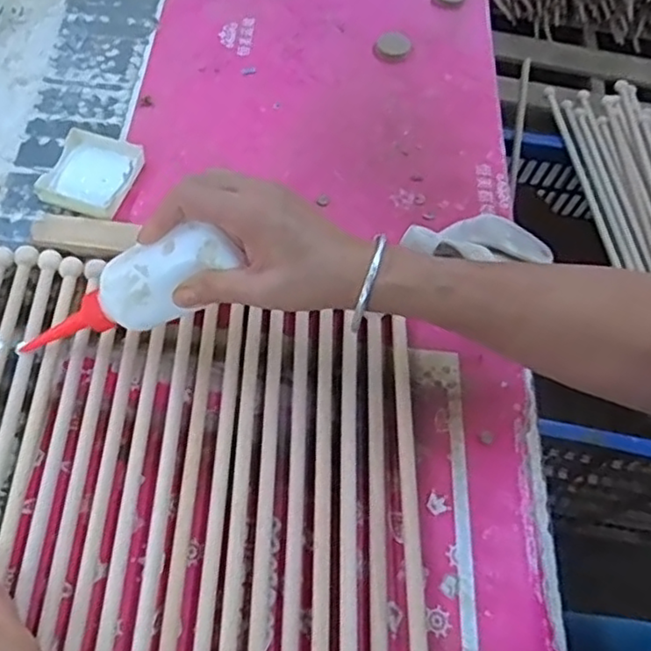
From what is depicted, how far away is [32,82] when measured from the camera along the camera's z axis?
595 mm

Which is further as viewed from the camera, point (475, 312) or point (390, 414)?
point (390, 414)

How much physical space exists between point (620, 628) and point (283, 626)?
0.245 m

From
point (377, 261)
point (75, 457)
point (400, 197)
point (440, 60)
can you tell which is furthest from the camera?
point (440, 60)

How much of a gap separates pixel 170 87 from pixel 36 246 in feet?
0.706

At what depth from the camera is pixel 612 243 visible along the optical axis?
3.089ft

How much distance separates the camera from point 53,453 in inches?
17.58

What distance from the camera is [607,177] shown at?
3.103 ft

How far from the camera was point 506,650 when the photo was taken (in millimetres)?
432

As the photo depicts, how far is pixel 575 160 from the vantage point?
3.147 feet

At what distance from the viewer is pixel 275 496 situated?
452mm

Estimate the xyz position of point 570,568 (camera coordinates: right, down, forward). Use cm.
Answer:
(37.2, 36.9, 109.7)

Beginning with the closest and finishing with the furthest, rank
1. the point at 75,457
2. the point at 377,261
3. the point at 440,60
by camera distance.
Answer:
the point at 377,261
the point at 75,457
the point at 440,60

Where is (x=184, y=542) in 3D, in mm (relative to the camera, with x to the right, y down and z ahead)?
(-93, 140, 433)

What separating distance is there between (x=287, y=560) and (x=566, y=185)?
0.790m

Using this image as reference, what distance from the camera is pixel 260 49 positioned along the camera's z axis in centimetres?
64.5

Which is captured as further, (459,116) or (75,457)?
(459,116)

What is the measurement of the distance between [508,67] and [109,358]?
1.228 metres

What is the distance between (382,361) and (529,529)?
146 millimetres

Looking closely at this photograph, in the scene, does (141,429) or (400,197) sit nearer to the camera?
(141,429)

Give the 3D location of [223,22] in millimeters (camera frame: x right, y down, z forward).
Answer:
(-108, -320, 656)

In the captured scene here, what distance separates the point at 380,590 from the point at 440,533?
0.055 metres

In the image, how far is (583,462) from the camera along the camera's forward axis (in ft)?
2.830
